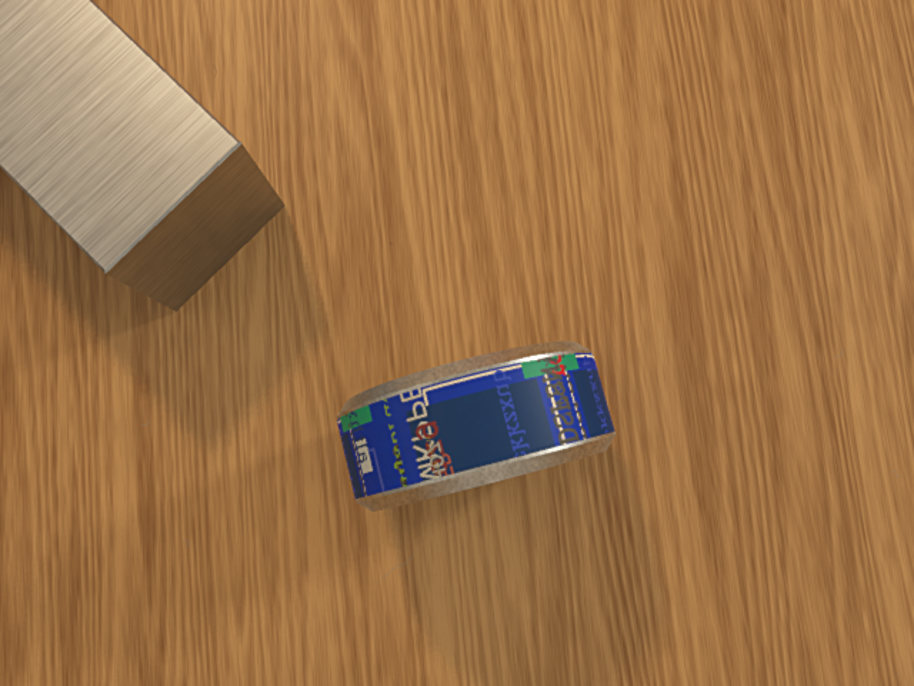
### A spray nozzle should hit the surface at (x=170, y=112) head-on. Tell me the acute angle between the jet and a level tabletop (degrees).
90

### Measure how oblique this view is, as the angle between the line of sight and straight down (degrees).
9

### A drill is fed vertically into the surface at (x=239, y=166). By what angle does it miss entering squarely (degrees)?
90

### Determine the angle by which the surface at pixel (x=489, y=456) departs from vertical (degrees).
89

